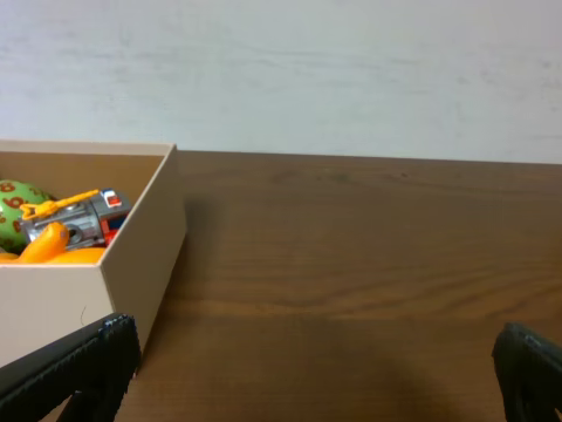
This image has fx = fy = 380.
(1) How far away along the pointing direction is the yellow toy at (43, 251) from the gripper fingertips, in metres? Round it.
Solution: 0.17 m
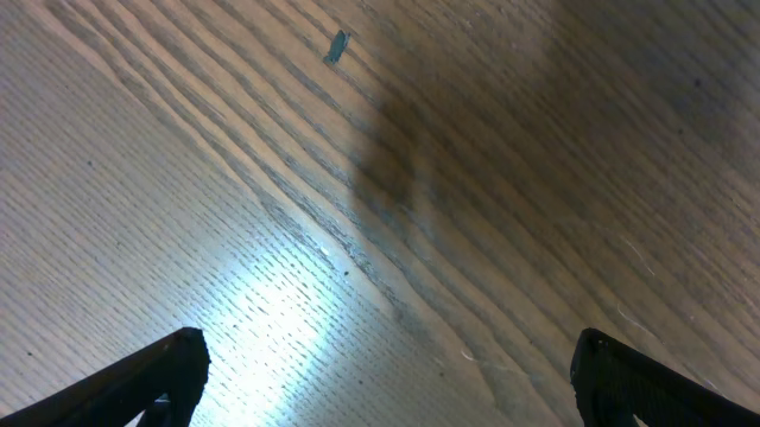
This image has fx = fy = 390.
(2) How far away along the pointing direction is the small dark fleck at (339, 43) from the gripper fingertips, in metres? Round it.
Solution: 0.11 m
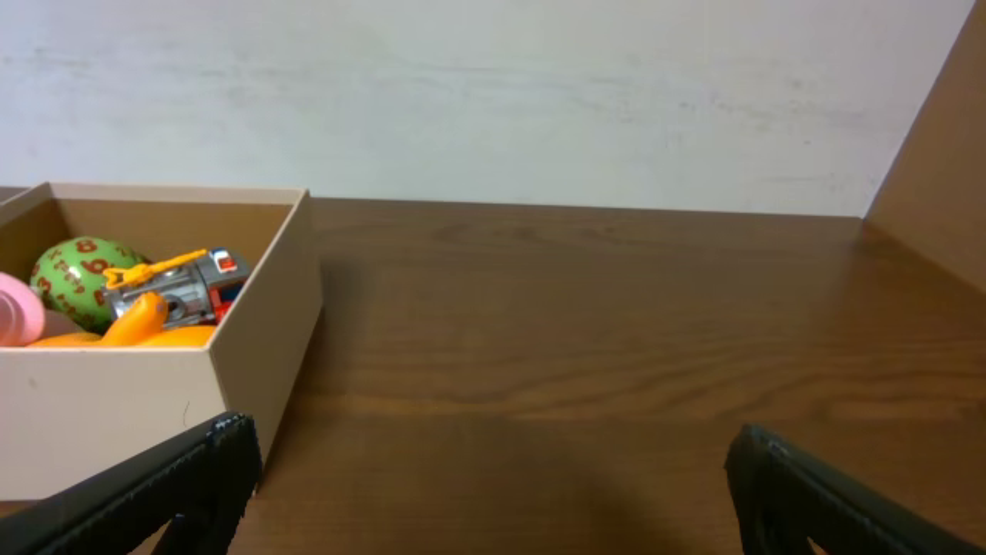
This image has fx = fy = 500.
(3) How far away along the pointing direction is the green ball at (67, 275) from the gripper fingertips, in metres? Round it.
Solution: 0.22 m
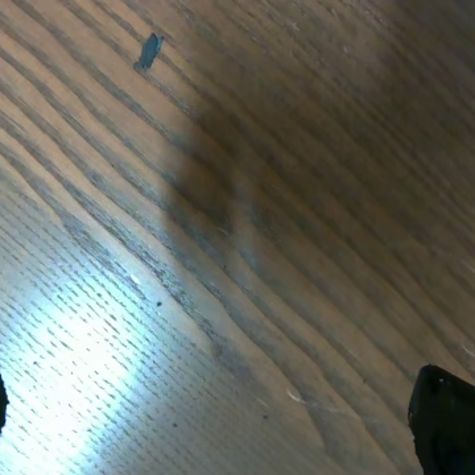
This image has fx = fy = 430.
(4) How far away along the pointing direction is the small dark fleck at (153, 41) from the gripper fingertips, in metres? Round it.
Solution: 0.11 m
